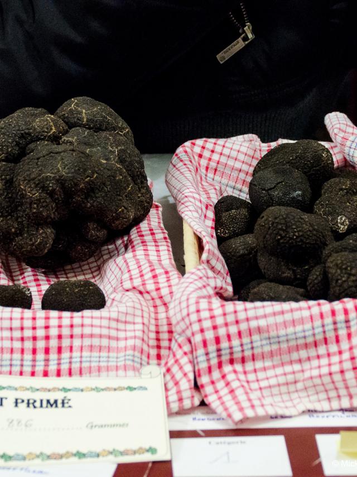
<question>Which sits further from the lens, the small round truffle at (301, 160) or the zipper pull? Format: JSON</question>
<answer>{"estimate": "zipper pull"}</answer>
<question>Give the true size of the zipper pull along its longest axis. [cm] Format: JSON</question>
<answer>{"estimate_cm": 3.6}</answer>
<question>Teleop here, how wide is the small round truffle at (301, 160) so I can set the jaws, in cm? Format: JSON</question>
<answer>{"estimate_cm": 4.9}</answer>
<question>From this photo, how wide is the zipper pull, in cm? Format: JSON</question>
<answer>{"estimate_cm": 0.9}</answer>
